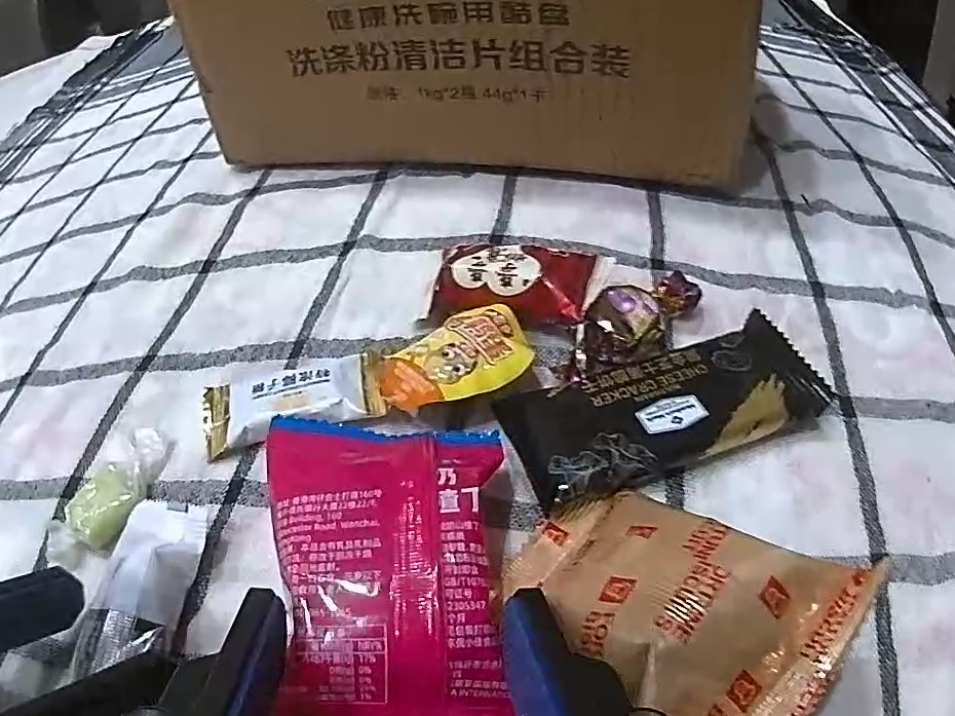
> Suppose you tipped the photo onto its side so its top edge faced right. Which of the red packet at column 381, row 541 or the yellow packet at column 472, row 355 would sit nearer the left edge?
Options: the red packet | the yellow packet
the red packet
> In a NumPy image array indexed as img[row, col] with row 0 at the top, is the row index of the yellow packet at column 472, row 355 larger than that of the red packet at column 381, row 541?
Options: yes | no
no
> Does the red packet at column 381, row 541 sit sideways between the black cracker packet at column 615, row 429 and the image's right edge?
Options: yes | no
no
